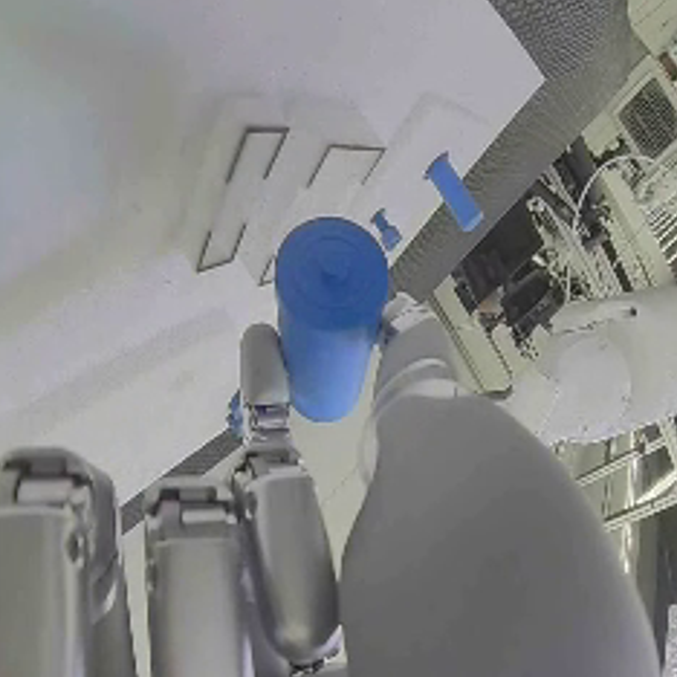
camera to the point at (x=30, y=241) distance pls
In m, please. A rough figure will do. Format: JSON Answer: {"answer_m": 0.09}
Does the point at (x=198, y=146) lie farther from the camera than the point at (x=224, y=429)? Format: JSON Answer: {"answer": false}
Tell me if the point at (x=675, y=368) is nearer to the camera than 0.5 m. Format: JSON Answer: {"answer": true}
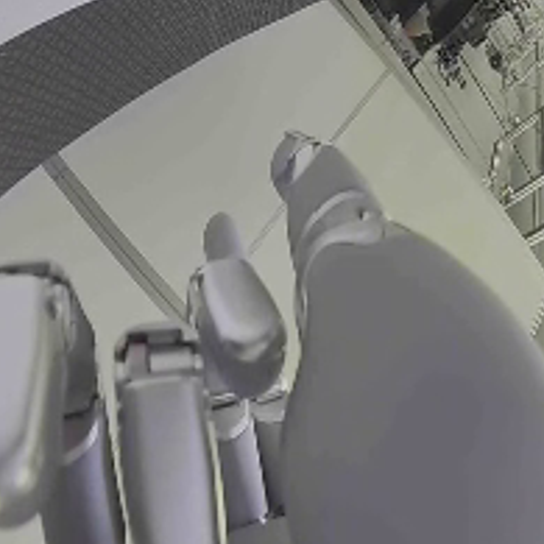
camera to the point at (x=54, y=244) distance pls
In m, please. A rough figure will do. Format: JSON Answer: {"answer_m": 0.92}
Does the point at (x=140, y=34) lie farther from the camera than the point at (x=196, y=199)? Format: JSON Answer: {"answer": false}
Tell me if the point at (x=71, y=272) is nearer to the camera than 0.6 m. Format: JSON Answer: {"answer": false}
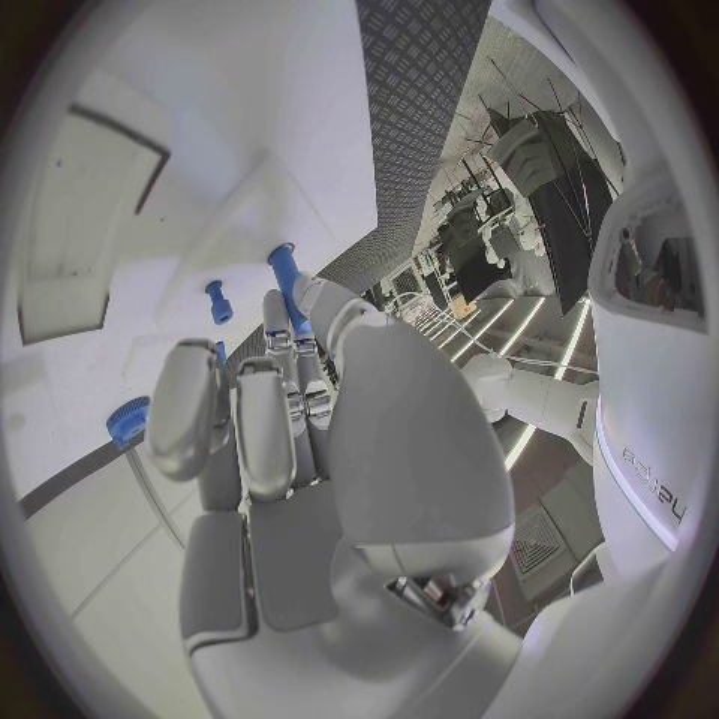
camera to the blue peg near (x=286, y=286) distance pls
In m, please. A rough figure will do. Format: JSON Answer: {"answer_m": 0.12}
Does the point at (x=217, y=207) lie farther from the camera than the point at (x=205, y=264)? Format: JSON Answer: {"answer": false}
Tell me if the point at (x=351, y=196) is nearer to the camera than 0.07 m. Format: JSON Answer: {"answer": false}
